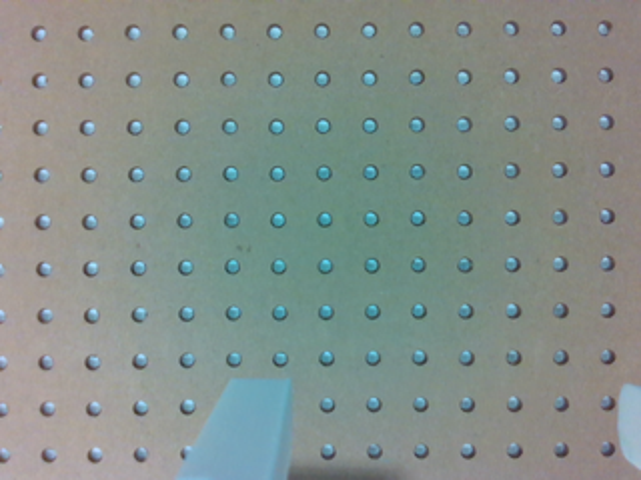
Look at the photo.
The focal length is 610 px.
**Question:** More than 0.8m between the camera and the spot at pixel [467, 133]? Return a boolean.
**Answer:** False

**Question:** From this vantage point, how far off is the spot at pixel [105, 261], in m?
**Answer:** 0.336m.

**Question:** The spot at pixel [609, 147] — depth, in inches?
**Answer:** 13.2in.

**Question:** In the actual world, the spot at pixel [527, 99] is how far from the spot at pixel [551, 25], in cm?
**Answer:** 4.1cm.

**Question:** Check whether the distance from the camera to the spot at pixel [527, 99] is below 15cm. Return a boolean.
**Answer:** False

